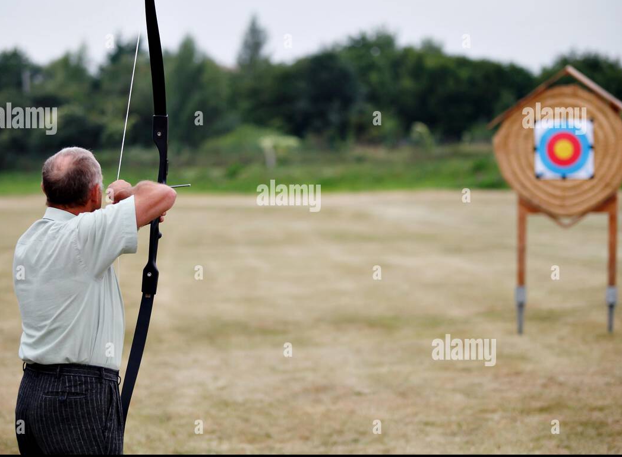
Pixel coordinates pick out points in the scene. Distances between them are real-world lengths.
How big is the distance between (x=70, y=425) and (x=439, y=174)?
2587 cm

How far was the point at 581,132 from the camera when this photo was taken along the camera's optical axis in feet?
22.6

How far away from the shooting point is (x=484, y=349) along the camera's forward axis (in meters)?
6.59

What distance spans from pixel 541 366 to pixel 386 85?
3770 cm

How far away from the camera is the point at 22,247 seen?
2.29m

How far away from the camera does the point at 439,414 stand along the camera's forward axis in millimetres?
4886

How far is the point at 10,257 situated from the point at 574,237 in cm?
1085

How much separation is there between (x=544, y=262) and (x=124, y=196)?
34.0ft

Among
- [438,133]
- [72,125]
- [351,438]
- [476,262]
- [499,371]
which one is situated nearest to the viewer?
[351,438]

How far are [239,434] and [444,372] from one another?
2094mm

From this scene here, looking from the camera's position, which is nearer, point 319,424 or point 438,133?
point 319,424

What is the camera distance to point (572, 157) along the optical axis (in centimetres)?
679

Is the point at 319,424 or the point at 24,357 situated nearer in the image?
the point at 24,357

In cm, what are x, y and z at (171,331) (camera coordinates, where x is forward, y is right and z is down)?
(754, -148, 109)

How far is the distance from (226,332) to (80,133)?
18551 mm

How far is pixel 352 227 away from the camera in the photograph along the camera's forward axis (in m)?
17.1

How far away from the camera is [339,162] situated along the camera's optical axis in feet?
101

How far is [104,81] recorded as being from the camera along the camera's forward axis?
108 ft

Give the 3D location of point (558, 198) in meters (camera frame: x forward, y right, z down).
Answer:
(6.75, 2.31, -0.28)

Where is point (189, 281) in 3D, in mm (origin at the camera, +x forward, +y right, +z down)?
(10533, -1795, 787)

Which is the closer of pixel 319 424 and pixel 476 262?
pixel 319 424

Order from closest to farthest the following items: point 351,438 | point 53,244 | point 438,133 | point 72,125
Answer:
point 53,244, point 351,438, point 72,125, point 438,133

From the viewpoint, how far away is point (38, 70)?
28.2m
